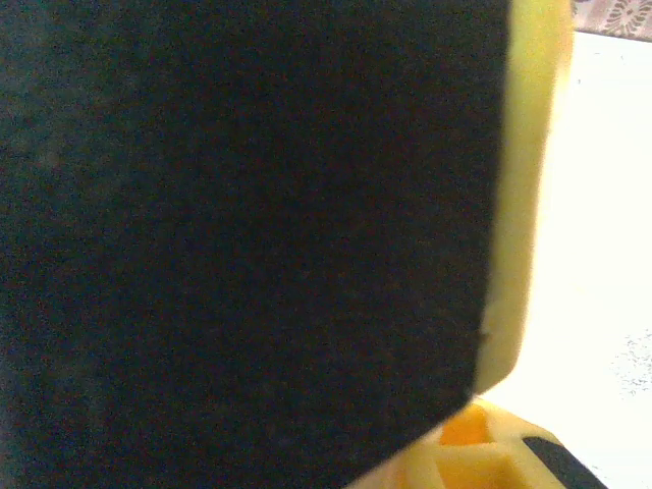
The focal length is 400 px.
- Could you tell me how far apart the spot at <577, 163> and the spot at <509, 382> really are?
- roughly 201mm
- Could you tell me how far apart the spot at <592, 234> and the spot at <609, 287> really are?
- roughly 45mm
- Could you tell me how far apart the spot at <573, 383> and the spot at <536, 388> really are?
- roughly 25mm
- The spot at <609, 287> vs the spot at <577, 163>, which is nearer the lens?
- the spot at <609, 287>
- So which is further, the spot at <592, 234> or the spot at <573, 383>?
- the spot at <592, 234>
